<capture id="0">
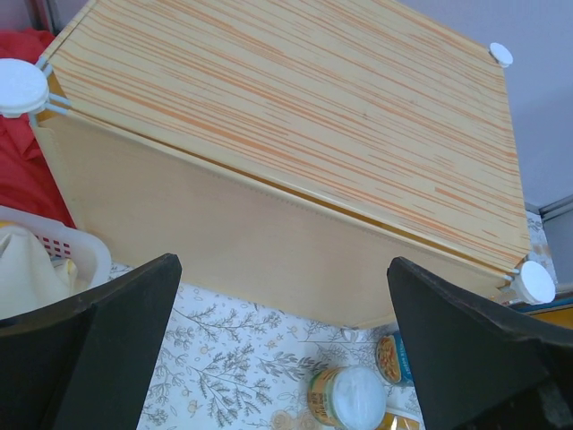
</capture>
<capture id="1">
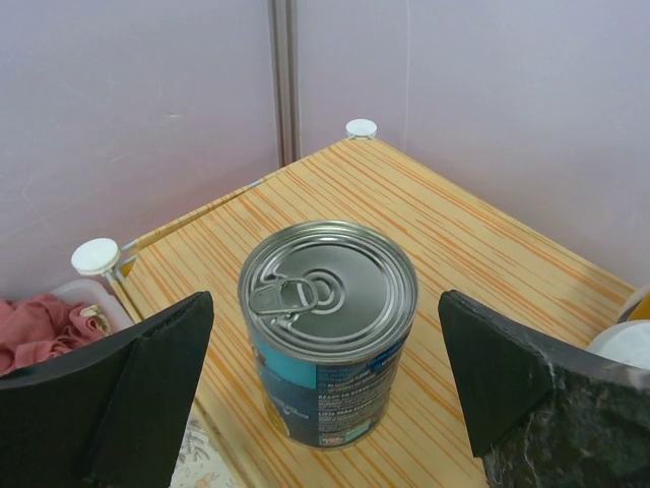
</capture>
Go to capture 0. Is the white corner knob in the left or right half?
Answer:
Right
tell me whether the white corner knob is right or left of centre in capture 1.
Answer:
Left
